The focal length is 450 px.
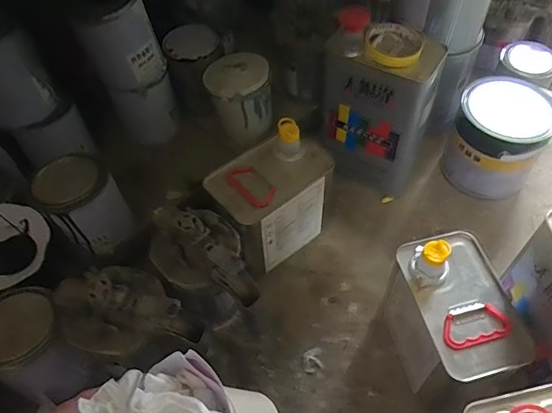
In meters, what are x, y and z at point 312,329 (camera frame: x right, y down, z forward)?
(0.055, 0.185, 0.674)

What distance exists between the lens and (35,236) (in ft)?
2.100

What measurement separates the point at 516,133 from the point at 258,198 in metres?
0.432

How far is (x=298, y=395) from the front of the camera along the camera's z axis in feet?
2.046

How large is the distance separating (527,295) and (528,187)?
1.164 feet

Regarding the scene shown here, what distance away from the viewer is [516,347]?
19.30 inches

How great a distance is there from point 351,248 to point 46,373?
1.510 feet

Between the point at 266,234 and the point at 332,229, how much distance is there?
0.177 metres

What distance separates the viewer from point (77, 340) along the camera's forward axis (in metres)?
0.535

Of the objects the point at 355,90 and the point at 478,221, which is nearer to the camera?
the point at 355,90

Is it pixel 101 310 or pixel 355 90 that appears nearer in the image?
pixel 101 310

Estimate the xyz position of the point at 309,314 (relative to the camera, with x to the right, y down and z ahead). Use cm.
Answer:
(5.3, 16.6, 68.9)

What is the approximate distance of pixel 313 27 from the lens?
2.537 feet

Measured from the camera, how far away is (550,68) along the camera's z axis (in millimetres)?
819

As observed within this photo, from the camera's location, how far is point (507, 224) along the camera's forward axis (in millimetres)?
773

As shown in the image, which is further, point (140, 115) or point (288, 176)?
point (140, 115)

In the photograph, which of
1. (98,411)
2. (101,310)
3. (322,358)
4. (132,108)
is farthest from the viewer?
(132,108)

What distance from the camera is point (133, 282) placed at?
55.7 centimetres

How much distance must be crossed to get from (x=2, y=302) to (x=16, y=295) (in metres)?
0.017

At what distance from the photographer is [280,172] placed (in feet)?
2.196

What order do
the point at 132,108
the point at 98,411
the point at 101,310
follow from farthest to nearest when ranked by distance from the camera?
the point at 132,108, the point at 101,310, the point at 98,411

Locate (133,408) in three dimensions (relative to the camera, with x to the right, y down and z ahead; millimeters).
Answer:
(-103, 148, 340)

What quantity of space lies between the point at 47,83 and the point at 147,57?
14.9 cm
